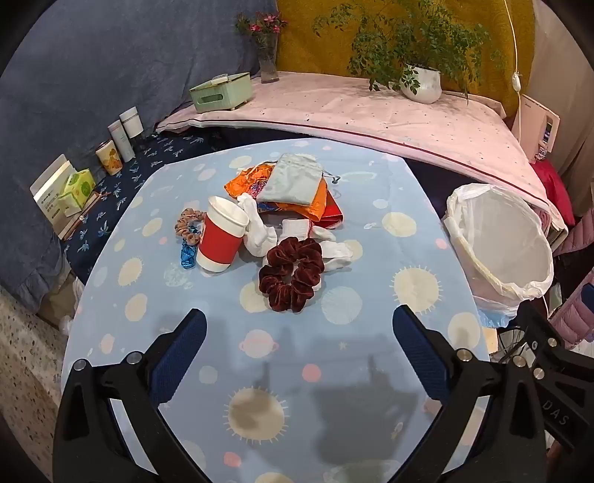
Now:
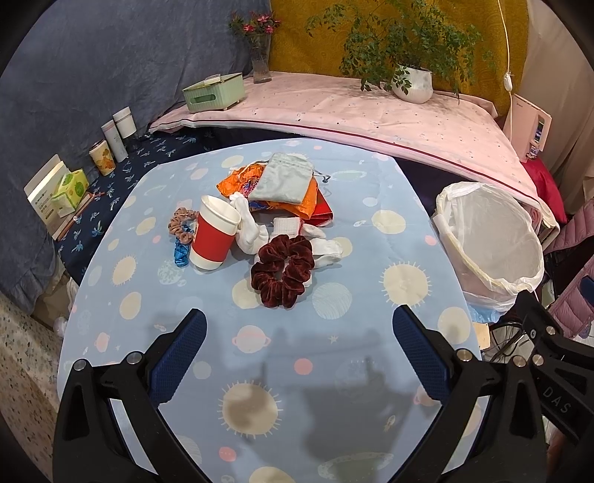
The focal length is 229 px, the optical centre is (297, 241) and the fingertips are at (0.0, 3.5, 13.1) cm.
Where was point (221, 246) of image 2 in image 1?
[228, 248]
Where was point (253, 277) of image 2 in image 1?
[261, 280]
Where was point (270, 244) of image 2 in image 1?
[279, 247]
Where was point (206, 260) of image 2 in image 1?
[214, 262]
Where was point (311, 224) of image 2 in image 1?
[321, 226]
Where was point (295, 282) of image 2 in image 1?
[304, 286]
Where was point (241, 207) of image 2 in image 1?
[249, 208]
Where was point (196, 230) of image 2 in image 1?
[203, 231]
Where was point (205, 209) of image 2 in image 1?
[212, 211]
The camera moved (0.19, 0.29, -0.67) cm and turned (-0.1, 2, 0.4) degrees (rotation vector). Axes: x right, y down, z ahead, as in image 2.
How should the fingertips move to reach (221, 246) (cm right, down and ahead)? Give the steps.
In image 1: (228, 248)
Lens distortion: small
Corrected for the turn = (228, 248) rotated by (0.1, -2, -0.4) degrees = (219, 248)
Disparity in x = 219 - 221 = -2 px, too small to triangulate
Estimated depth ≈ 27.9 cm
Right of the camera ≈ -9.7 cm
Down from the camera ≈ 0.7 cm
From the fingertips = (right, down, depth) - fingertips = (-9.7, 0.7, 27.9) - (0.0, 3.5, 13.1) = (-9.7, -2.8, 14.8) cm
Between the fingers? no
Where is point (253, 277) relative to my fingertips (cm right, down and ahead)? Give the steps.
In image 1: (261, 280)
Lens distortion: small
Corrected for the turn = (261, 280) rotated by (0.1, -2, -0.4) degrees = (253, 280)
Disparity in y = 280 - 277 = 3 px, too small to triangulate
Estimated depth ≈ 26.2 cm
Right of the camera ≈ -5.2 cm
Down from the camera ≈ 4.2 cm
From the fingertips = (right, down, depth) - fingertips = (-5.2, 4.2, 26.2) - (0.0, 3.5, 13.1) = (-5.2, 0.7, 13.1) cm
Between the fingers? no
